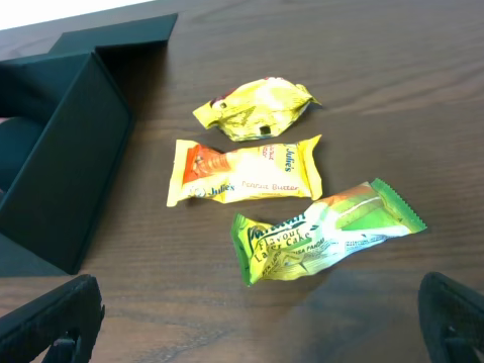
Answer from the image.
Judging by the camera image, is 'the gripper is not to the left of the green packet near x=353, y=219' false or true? False
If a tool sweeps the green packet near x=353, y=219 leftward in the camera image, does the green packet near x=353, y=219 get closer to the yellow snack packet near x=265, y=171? Yes
